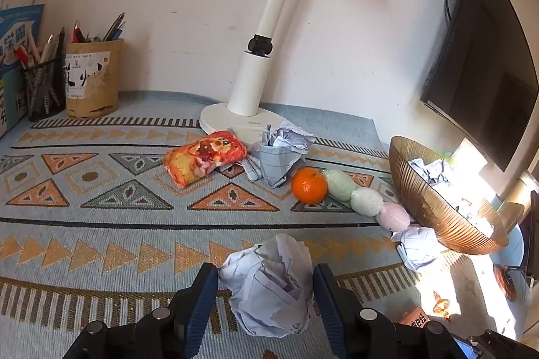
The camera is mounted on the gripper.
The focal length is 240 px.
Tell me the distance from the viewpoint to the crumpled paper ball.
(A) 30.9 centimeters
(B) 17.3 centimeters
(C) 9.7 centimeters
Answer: (C)
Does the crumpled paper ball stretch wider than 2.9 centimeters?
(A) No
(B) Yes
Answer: (B)
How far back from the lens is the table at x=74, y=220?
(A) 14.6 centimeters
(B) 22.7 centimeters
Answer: (A)
